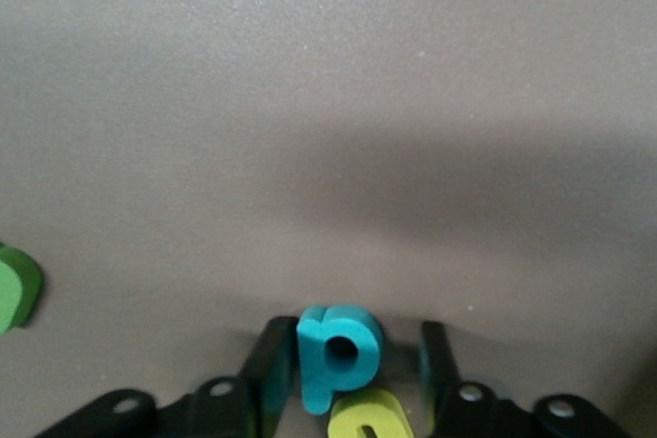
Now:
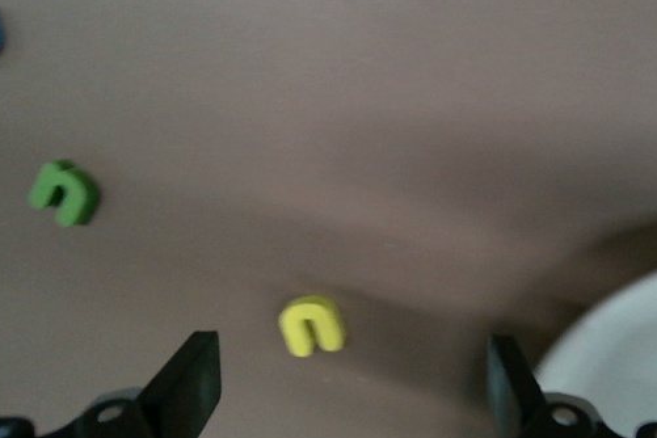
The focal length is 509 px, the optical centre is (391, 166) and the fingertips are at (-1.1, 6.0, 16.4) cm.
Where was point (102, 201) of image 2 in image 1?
[45, 291]
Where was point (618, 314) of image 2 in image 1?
out of view
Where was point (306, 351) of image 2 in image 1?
out of view
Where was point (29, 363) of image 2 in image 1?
out of view
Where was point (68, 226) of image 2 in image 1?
[2, 332]
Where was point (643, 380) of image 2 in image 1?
out of view
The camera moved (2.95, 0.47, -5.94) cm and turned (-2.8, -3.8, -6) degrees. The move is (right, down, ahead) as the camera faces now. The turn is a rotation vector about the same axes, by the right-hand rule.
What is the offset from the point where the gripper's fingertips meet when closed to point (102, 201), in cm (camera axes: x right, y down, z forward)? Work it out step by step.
In image 1: (45, 291)
Lens distortion: small
Corrected for the turn = (45, 291) rotated by (2.8, 3.8, 6) degrees = (86, 227)
Shift in y = 227 − 201 = 26 px
Pixels from centre = 227 − 166 = 61 px
Depth = (focal length × move down − pixels from centre × move ahead) ÷ shift = (509 × 0.47 − 61 × (-5.94)) ÷ 26 = (239.23 − (-362.34)) ÷ 26 = 601.57 ÷ 26 = 23.1 cm
Right of the camera = (x − centre x) × depth ÷ focal length = (102 − 391) × 23.1 ÷ 509 = -13.1 cm
Down from the camera = (y − centre y) × depth ÷ focal length = (201 − 166) × 23.1 ÷ 509 = 1.6 cm
Offset = (right, down, depth) − fingertips = (-13.1, 1.6, 23.1) − (-1.1, 6.0, 16.4) = (-12.0, -4.4, 6.7) cm
Is that point where the fingertips would close? no
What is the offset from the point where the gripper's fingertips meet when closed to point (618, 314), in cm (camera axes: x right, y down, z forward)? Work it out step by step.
In image 1: out of view, so can't triangulate
Depth by eye ≈ 18.2 cm
Right of the camera = (x − centre x) × depth ÷ focal length = (618 − 391) × 18.2 ÷ 509 = 8.1 cm
Down from the camera = (y − centre y) × depth ÷ focal length = (314 − 166) × 18.2 ÷ 509 = 5.3 cm
Offset = (right, down, depth) − fingertips = (8.1, 5.3, 18.2) − (-1.1, 6.0, 16.4) = (9.2, -0.7, 1.8) cm
Is that point where the fingertips would close? no
